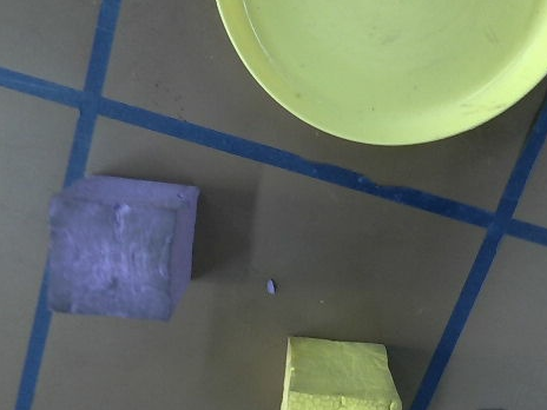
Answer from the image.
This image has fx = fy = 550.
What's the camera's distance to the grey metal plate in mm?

I can't see the grey metal plate here.

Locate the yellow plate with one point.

(x=403, y=24)

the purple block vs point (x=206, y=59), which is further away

Point (x=206, y=59).

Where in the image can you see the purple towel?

I can't spot any purple towel.

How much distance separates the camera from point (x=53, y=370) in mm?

336 mm.

